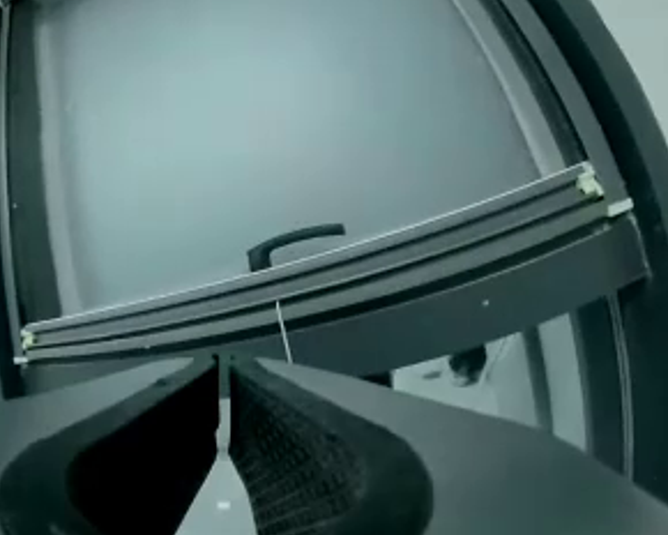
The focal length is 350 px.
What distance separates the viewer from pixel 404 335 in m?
0.390

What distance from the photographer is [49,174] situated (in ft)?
1.568

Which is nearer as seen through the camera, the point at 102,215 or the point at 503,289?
the point at 503,289

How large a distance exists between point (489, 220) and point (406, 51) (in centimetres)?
25.6

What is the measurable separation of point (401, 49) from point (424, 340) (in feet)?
1.223

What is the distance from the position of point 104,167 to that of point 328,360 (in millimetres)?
459

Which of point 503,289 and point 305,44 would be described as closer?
point 503,289

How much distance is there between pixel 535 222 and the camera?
371 millimetres

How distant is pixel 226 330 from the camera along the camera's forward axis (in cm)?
39.7

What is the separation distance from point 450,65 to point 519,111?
0.109 m

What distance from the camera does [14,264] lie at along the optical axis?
1.337 feet

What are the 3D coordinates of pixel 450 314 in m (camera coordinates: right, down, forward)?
(0.122, 0.050, 0.386)

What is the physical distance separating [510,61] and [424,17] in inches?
5.45

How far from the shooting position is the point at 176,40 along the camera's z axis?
17.97 inches

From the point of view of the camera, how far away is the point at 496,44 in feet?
1.329

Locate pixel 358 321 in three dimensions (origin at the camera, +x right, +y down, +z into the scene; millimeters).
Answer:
(26, 57, 392)

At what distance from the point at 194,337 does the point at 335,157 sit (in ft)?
0.951

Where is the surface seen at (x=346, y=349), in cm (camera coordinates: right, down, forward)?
(1.5, 8.8, 39.4)

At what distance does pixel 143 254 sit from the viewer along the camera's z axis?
1.558ft

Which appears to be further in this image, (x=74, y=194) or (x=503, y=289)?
(x=74, y=194)

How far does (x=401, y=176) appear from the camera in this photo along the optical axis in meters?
0.448
